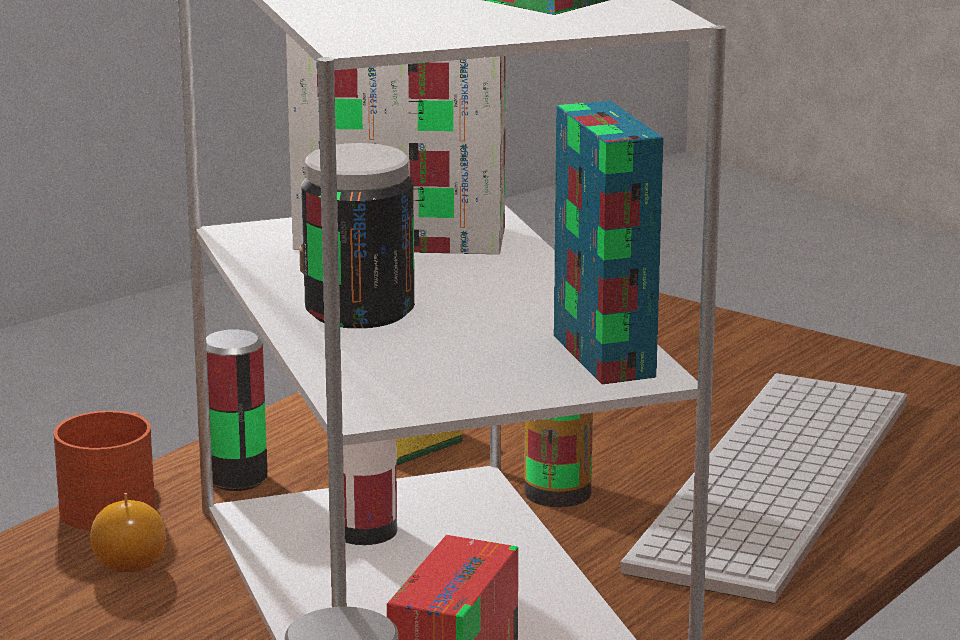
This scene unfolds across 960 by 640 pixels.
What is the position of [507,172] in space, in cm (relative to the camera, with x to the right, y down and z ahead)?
(6.5, -34.8, 545.9)

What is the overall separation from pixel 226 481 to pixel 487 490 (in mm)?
228

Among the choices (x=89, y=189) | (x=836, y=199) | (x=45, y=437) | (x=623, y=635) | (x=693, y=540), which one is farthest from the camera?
(x=836, y=199)

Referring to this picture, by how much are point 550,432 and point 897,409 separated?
382 mm

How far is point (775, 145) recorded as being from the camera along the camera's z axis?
5.584m

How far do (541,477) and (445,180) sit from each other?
0.313 m

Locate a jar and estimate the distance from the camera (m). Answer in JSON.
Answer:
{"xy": [363, 235], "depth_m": 1.642}

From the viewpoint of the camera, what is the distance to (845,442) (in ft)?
6.818

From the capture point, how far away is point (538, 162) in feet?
18.093

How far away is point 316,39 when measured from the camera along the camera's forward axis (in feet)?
4.758

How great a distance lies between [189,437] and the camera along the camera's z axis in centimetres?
417.2

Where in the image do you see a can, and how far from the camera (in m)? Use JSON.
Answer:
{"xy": [237, 409], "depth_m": 1.988}

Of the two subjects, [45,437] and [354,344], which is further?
[45,437]

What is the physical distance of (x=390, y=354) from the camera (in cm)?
162.7

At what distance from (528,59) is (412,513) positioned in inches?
139.02

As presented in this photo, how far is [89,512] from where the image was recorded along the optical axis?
6.369 ft

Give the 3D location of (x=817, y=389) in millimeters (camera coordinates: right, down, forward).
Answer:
(320, 66, 2190)

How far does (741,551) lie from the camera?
187.4cm

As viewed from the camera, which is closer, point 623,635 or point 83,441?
point 623,635
